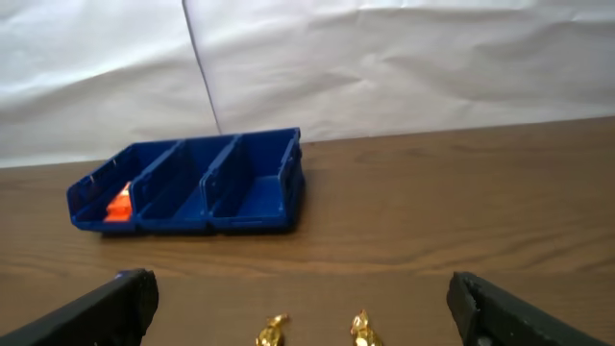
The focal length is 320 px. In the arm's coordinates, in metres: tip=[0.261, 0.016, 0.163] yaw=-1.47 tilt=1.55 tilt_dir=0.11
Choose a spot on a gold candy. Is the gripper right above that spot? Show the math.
Gold candy: pixel (357, 330)
Going straight down, the gripper lands: below the picture
Offset right in the picture ≈ 0.015 m
Offset up in the picture ≈ 0.095 m
Picture right, in the arm's axes = (cos(yaw), sin(yaw)) = (cos(-1.47), sin(-1.47)) = (0.101, -0.995)
Picture up, in the arm's axes = (-sin(yaw), cos(yaw)) = (0.995, 0.101)
Move = offset right × picture right + offset up × picture up = 0.015 × (0.101, -0.995) + 0.095 × (0.995, 0.101) = (0.096, -0.005) m
Goal = tip + move = (0.261, 0.016) + (0.096, -0.005) = (0.357, 0.011) m
Length of the move = √(0.096² + (-0.005)²) = 0.096 m
Lined up (within 0.02 m)? 0.096 ≥ 0.02, so no
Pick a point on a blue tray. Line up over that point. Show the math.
Blue tray: pixel (216, 184)
Going straight down, the gripper lands: below the picture
Offset right in the picture ≈ -0.136 m
Offset up in the picture ≈ 0.264 m
Picture right, in the arm's axes = (cos(yaw), sin(yaw)) = (cos(-1.47), sin(-1.47)) = (0.101, -0.995)
Picture up, in the arm's axes = (-sin(yaw), cos(yaw)) = (0.995, 0.101)
Move = offset right × picture right + offset up × picture up = -0.136 × (0.101, -0.995) + 0.264 × (0.995, 0.101) = (0.249, 0.162) m
Goal = tip + move = (0.261, 0.016) + (0.249, 0.162) = (0.510, 0.178) m
Length of the move = √(0.249² + 0.162²) = 0.297 m
Already lined up (within 0.02 m)? 0.297 ≥ 0.02, so no
